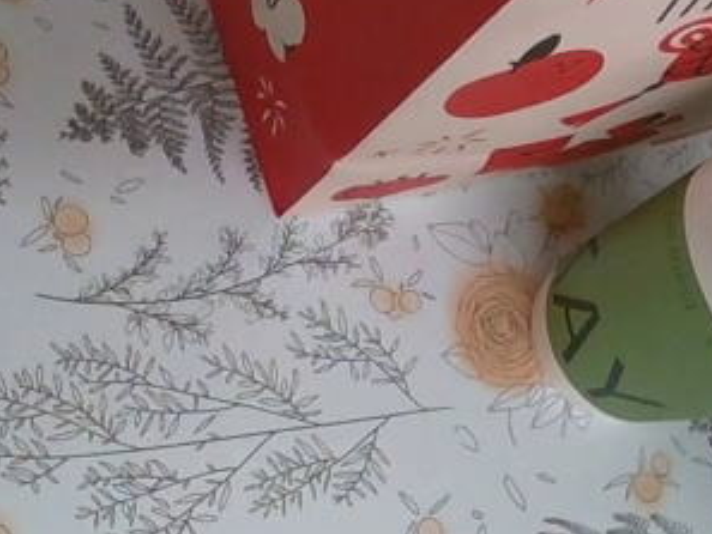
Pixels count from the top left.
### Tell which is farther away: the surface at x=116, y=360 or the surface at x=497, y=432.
the surface at x=497, y=432

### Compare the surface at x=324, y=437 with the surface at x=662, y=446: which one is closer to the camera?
That's the surface at x=324, y=437.

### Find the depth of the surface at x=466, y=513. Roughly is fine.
Depth: 309mm.

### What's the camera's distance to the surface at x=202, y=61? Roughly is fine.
It's roughly 317mm from the lens.

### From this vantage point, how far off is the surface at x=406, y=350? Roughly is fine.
317mm, roughly.

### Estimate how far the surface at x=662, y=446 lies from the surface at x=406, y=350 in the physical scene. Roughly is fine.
108mm

